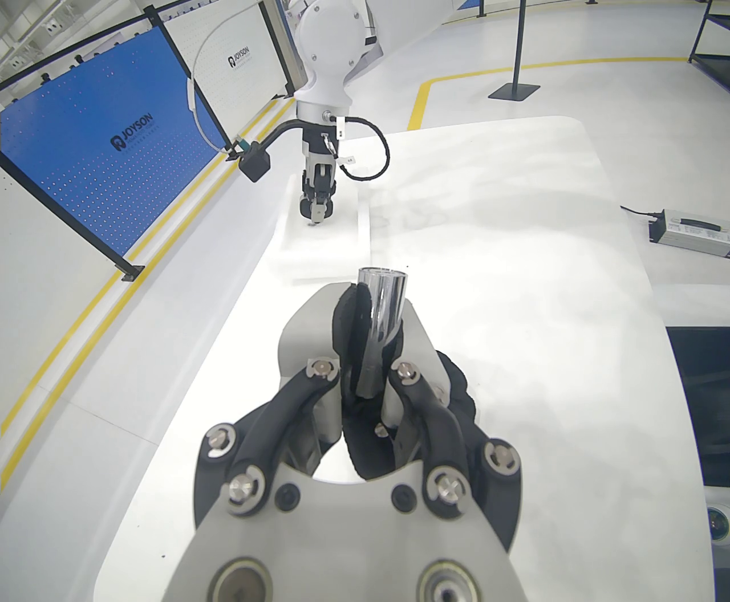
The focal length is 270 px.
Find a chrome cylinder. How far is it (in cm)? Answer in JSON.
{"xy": [381, 289], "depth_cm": 10.5}
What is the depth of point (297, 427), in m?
0.078
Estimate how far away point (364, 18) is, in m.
0.290
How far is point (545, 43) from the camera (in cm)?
241.2
